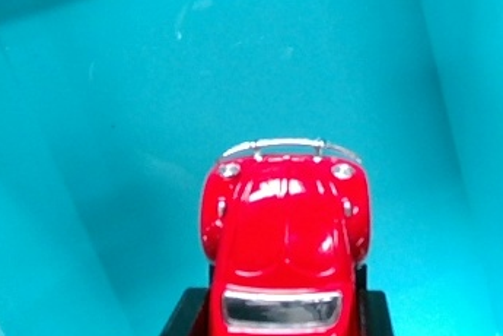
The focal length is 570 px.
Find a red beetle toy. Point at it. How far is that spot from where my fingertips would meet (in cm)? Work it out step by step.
Where the fingertips would meet: pixel (287, 322), depth ≈ 16.4 cm
Red beetle toy: pixel (286, 200), depth ≈ 14.0 cm
Forward = object depth - fingertip depth = 14.0 - 16.4 = -2.4 cm
Right of the fingertips ≈ 0.1 cm
Down from the fingertips ≈ -3.9 cm
Distance = √(forward² + right² + down²) = √((-2.4)² + 0.1² + (-3.9)²) = 4.6 cm
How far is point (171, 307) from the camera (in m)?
0.327
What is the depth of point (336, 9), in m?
0.308
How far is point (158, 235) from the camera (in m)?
0.317
